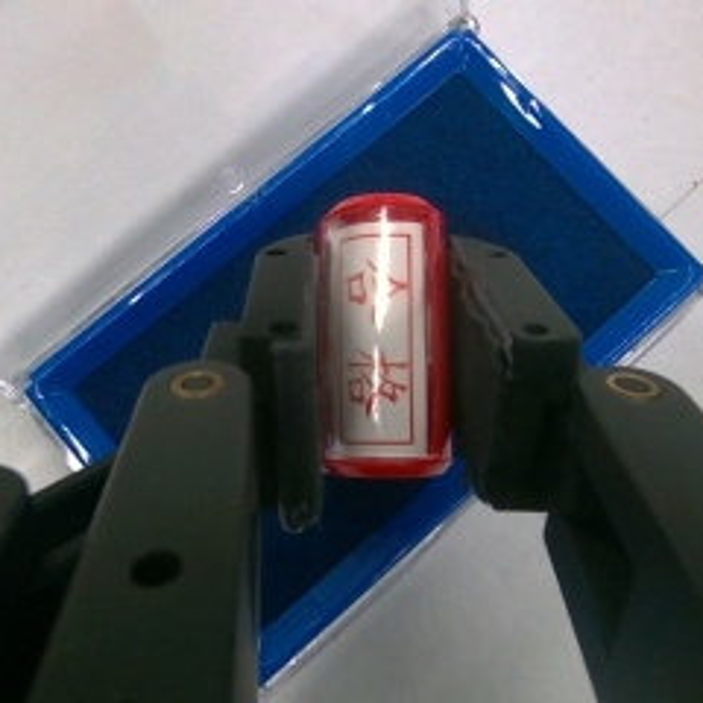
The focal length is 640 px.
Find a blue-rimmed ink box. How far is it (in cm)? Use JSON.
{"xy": [452, 139], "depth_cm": 14.8}
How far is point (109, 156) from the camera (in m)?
0.162
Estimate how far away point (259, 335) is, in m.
0.085
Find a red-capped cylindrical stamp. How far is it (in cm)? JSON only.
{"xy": [382, 244], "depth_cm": 10.4}
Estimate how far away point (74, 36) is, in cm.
16.7
